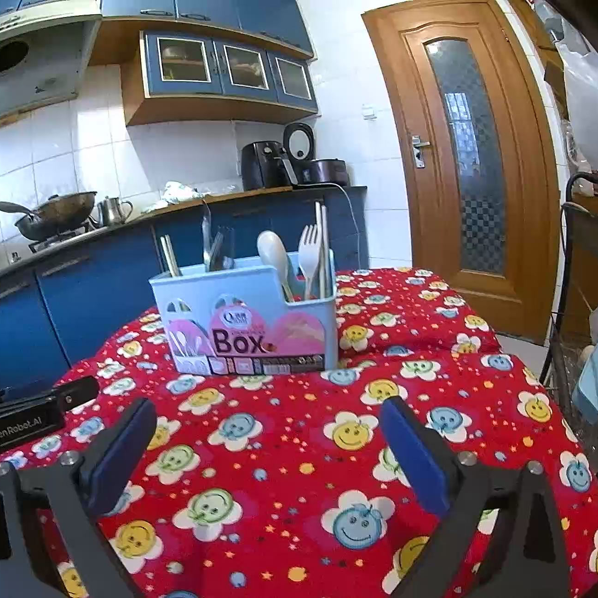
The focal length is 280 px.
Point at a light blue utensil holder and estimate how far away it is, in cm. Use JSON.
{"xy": [192, 296], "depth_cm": 27.1}
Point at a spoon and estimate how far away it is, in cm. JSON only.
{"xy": [272, 252], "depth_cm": 29.2}
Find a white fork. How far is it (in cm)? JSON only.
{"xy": [310, 241], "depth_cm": 28.6}
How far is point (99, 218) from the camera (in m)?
1.00
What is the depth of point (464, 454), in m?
0.06
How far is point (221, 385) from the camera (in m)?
0.27
